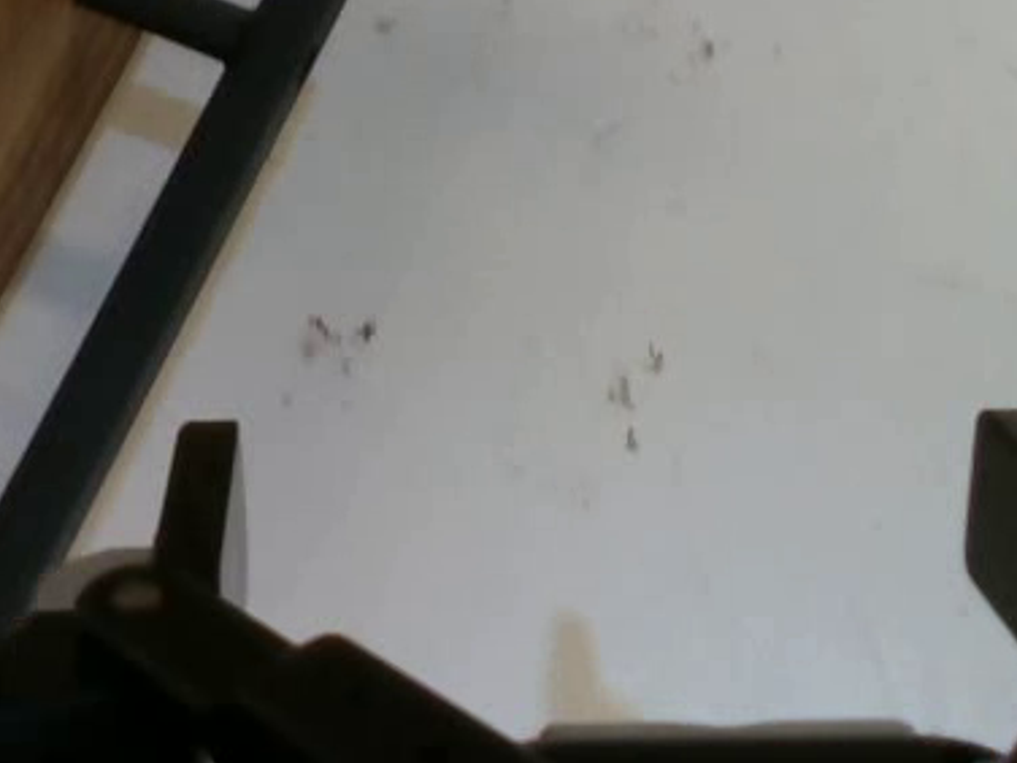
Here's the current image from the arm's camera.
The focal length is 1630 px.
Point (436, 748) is 0.279 meters above the table.
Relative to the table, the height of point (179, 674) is 0.267 meters.
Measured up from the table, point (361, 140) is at 0.000 meters.
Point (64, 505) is 0.069 meters above the table.
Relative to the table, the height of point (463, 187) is 0.000 meters.
